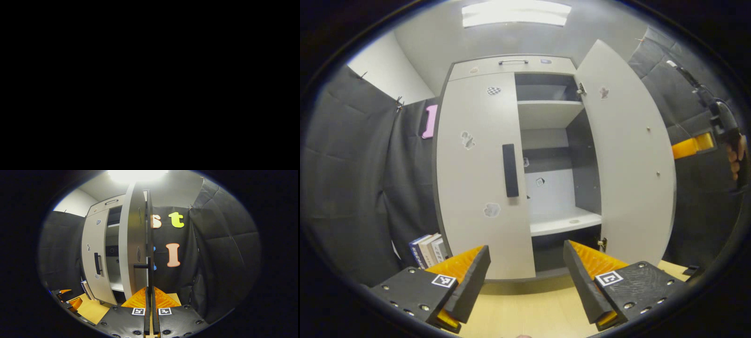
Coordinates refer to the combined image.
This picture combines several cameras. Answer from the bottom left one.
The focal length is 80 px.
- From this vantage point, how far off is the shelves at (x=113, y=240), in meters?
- Around 0.677 meters.
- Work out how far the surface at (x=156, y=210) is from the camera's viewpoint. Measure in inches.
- 36.4 inches or so.
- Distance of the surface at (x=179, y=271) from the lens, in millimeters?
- The camera is 897 millimeters from the surface at (x=179, y=271).
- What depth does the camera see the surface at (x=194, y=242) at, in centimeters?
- Estimated at 78.8 centimeters.
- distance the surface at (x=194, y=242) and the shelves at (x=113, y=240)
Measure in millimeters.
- They're about 914 millimeters apart.
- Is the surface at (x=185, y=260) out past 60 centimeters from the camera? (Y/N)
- Y
